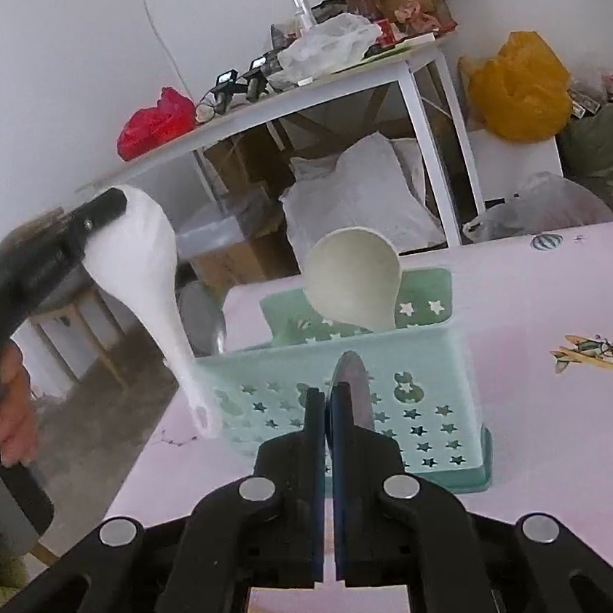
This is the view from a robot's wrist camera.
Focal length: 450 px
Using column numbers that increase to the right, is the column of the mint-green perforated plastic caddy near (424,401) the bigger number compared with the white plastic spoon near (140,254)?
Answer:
yes
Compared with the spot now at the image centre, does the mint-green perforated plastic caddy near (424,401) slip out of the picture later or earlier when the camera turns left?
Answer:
earlier
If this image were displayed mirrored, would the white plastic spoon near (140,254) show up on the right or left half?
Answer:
right
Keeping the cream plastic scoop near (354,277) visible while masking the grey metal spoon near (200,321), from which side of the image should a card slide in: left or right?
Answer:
left
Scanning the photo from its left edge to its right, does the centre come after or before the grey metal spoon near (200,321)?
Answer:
after
